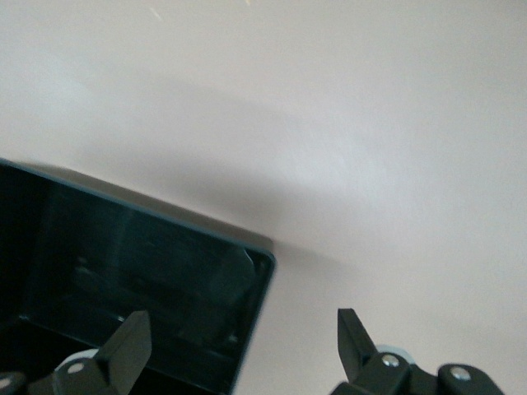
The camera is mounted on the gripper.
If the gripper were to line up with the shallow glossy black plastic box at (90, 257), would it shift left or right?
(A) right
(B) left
B
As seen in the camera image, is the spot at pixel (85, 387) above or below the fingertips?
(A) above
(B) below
B
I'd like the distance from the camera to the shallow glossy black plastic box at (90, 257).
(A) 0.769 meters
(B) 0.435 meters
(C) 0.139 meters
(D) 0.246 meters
B
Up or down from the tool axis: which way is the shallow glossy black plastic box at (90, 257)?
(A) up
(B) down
B
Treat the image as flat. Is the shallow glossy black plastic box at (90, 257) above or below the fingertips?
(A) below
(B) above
B
